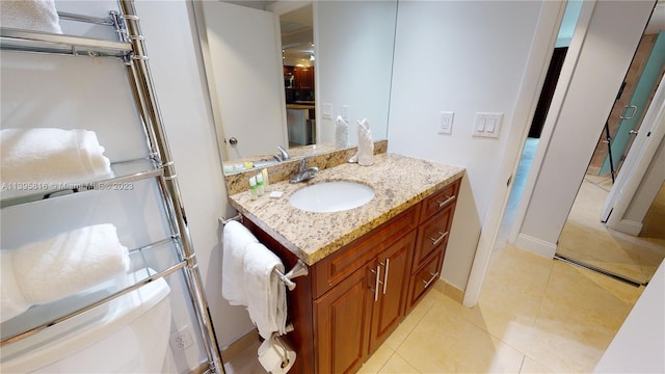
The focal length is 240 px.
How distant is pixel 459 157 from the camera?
1392mm

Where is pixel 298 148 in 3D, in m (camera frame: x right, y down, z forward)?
(-0.18, -0.21, 1.31)

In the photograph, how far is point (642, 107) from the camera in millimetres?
2236

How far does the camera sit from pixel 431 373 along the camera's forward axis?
122cm

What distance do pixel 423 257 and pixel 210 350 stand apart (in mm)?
1084

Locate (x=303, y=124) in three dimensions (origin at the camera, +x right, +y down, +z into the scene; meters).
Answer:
(-0.16, -0.34, 1.33)

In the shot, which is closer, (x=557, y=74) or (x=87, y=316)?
(x=87, y=316)

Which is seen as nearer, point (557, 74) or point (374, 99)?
point (374, 99)

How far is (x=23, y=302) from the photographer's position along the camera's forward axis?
0.50m

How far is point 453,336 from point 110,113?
1864mm

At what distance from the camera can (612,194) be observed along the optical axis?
2385mm

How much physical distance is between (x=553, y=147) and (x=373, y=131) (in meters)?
1.35

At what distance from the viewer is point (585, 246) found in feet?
7.02

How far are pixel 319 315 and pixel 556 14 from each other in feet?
4.90

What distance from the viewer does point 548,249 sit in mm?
2010

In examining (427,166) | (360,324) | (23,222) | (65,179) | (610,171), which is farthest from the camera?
(610,171)

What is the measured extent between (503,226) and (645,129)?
1.33 m

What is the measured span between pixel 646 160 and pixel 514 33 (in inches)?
80.4

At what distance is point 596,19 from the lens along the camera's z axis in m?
1.52

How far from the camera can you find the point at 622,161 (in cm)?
233

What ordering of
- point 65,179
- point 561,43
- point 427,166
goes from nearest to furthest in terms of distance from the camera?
point 65,179 < point 427,166 < point 561,43

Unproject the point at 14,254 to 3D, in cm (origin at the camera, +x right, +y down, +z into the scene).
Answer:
(-66, 14, 50)

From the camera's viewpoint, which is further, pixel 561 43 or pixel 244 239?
pixel 561 43
